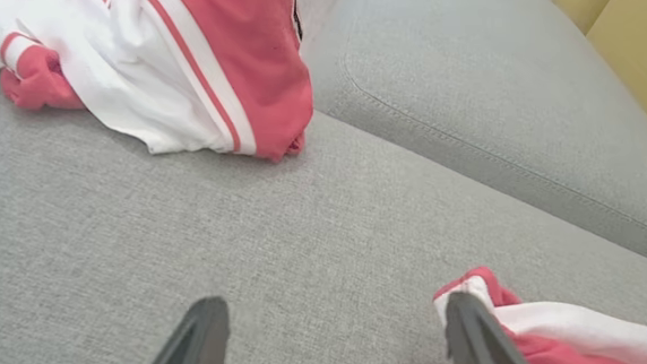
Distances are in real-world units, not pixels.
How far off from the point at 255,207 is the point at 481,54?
538mm

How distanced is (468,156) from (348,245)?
0.338 meters

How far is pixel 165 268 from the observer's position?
0.721 feet

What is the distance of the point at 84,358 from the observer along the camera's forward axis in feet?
0.579

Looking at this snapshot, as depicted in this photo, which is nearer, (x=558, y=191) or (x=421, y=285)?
(x=421, y=285)

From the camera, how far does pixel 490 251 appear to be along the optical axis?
322 mm

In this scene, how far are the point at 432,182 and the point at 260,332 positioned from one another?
211 mm

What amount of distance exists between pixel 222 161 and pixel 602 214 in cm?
46.0

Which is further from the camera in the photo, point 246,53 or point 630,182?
point 630,182

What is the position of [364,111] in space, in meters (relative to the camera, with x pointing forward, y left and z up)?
(0.575, -0.042, 0.070)

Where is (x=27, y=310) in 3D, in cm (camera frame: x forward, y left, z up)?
(18.5, 10.1, -4.4)

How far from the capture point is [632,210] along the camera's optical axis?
59.6 cm

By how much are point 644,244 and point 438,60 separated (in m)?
0.309

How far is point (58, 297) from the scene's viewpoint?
193 millimetres

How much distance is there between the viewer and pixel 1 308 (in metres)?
0.183

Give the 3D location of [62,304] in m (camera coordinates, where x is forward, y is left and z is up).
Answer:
(0.191, 0.092, -0.043)

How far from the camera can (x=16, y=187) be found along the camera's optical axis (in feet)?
0.760

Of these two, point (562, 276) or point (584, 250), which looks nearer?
point (562, 276)

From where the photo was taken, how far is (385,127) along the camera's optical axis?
1.873 ft

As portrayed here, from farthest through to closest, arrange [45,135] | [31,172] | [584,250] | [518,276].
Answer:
[584,250], [518,276], [45,135], [31,172]

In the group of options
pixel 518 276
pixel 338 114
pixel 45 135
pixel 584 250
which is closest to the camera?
pixel 45 135

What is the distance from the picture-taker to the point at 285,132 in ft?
1.008

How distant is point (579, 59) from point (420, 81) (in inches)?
19.38
